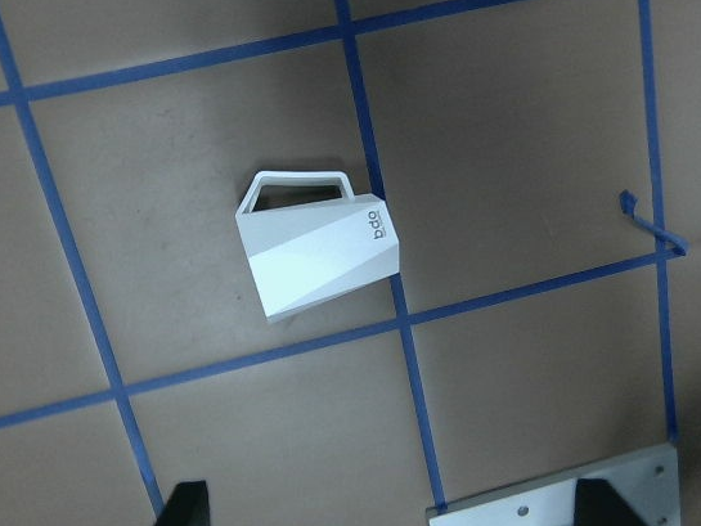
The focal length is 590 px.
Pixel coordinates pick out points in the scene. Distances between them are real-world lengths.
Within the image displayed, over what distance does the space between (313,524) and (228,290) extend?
0.771 ft

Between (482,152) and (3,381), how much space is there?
1.390ft

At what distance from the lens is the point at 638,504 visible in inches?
23.16

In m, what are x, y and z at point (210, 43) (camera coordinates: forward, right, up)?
(0.434, -0.102, 0.160)

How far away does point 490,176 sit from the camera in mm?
492

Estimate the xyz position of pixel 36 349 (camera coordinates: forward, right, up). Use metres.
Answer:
(0.464, -0.246, -0.068)

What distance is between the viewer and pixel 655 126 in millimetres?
505

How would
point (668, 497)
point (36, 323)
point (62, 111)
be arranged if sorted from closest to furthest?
point (62, 111), point (36, 323), point (668, 497)

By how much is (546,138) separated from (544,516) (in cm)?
35.7

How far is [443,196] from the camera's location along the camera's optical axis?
48.9cm

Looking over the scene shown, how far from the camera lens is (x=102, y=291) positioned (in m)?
0.46

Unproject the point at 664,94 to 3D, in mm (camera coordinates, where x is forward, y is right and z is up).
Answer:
(499, 263, 141)

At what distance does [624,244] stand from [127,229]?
0.42 meters

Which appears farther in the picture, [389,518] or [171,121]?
[389,518]

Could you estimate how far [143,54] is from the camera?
0.43 m

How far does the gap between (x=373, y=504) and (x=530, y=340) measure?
209 mm

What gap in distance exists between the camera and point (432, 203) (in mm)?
489

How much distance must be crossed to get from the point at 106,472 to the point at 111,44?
0.34m

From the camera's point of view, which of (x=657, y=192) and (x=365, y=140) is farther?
(x=657, y=192)

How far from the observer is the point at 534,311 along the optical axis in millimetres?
527

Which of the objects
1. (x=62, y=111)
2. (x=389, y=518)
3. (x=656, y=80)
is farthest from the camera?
(x=389, y=518)

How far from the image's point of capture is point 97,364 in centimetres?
47.5
